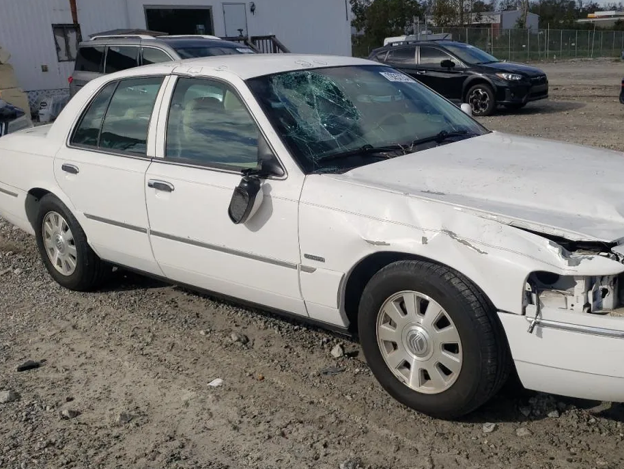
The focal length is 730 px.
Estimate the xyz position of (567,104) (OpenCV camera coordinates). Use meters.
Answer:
(6.07, -3.09, 17.01)

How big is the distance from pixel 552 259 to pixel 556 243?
0.09 m

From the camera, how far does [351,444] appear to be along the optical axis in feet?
11.0

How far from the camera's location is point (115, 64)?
12788 millimetres

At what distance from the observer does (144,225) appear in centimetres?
469

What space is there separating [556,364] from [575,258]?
0.46 meters

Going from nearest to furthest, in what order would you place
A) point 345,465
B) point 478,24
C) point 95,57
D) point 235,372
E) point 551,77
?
point 345,465
point 235,372
point 95,57
point 551,77
point 478,24

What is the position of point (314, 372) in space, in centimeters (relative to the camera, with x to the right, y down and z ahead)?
(1, 78, 411)

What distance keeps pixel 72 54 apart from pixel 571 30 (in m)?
31.9

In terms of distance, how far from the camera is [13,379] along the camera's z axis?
4.31 m

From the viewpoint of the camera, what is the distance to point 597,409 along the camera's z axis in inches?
137

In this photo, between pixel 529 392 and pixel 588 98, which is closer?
pixel 529 392

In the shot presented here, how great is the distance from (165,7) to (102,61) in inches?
452

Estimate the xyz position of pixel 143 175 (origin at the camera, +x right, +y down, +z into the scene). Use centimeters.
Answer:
(-105, -37, 464)

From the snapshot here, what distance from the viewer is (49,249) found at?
5737mm

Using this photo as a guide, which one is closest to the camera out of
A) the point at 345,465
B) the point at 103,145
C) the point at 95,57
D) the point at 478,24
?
the point at 345,465

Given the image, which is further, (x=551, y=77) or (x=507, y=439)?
(x=551, y=77)

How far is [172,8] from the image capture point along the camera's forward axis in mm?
23880

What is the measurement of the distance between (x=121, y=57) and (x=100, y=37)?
1452mm

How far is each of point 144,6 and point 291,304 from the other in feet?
68.8

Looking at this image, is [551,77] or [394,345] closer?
[394,345]

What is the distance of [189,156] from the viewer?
4442mm

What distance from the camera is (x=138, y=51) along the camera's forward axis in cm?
1242
